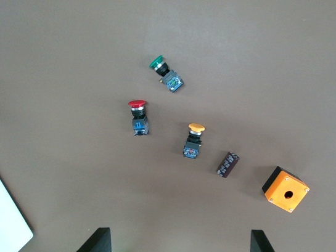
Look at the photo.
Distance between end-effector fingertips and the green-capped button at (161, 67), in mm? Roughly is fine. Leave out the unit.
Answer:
430
